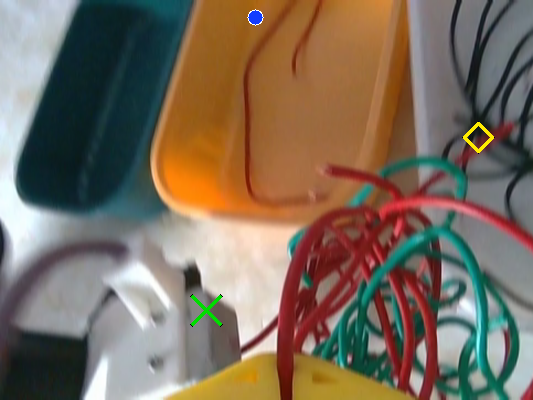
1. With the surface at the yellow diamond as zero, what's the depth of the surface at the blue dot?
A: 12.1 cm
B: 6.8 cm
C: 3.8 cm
A
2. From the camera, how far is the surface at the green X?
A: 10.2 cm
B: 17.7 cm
B
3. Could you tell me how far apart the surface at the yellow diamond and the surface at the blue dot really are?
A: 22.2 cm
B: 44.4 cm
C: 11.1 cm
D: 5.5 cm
A
